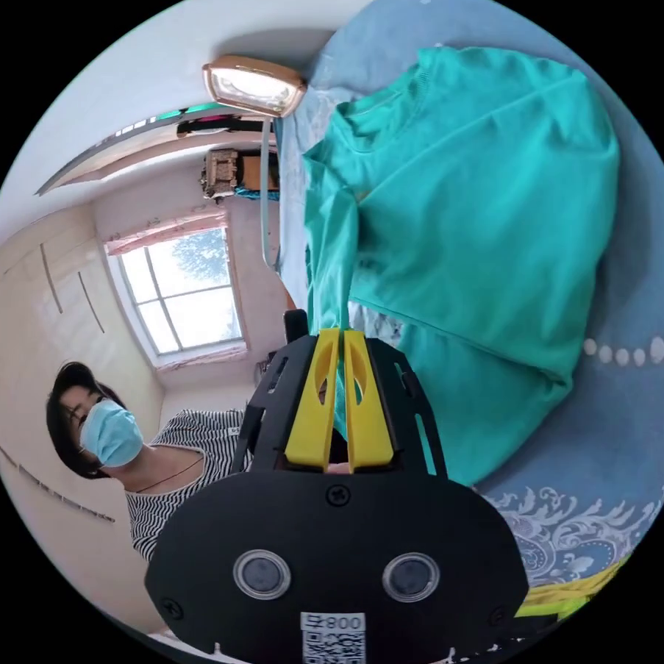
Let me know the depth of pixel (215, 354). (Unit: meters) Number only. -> 3.73
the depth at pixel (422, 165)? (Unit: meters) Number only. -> 0.17
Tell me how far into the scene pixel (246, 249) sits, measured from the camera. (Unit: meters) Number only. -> 2.92
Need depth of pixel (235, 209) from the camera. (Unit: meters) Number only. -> 2.44
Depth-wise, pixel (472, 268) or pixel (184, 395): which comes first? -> pixel (472, 268)
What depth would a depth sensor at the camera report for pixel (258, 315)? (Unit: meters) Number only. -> 3.73
